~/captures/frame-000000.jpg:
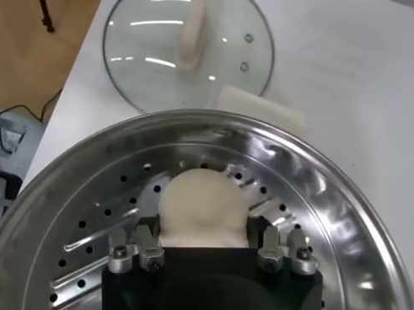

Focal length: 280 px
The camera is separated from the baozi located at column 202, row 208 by 22.6 centimetres.
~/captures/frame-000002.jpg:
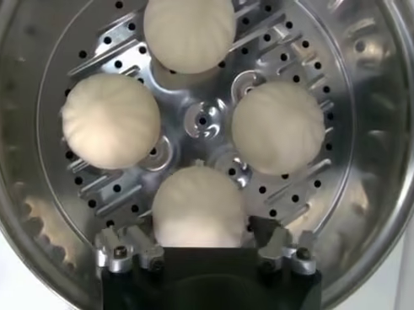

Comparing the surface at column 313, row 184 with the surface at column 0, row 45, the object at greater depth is the surface at column 313, row 184.
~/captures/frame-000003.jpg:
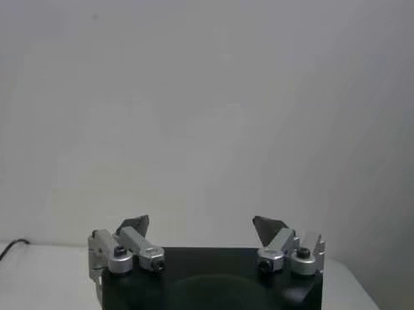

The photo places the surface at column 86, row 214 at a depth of 56.8 centimetres.
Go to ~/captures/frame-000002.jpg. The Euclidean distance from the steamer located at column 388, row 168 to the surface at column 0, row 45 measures 27.9 centimetres.
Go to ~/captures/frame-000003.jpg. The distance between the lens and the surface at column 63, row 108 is 53.0 centimetres.
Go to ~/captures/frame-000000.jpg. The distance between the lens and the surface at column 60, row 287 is 22.7 centimetres.
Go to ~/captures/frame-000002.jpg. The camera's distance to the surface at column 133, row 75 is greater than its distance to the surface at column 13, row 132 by 4.7 centimetres.
